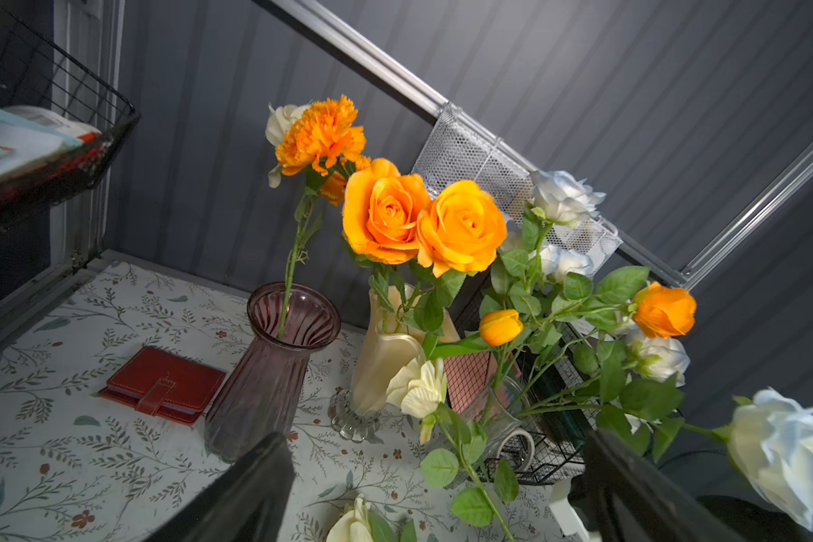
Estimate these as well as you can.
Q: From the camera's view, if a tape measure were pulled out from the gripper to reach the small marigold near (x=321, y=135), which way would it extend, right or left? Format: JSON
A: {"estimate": "left"}
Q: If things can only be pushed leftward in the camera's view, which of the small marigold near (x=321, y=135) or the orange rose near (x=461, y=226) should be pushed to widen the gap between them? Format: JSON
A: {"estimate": "the small marigold"}
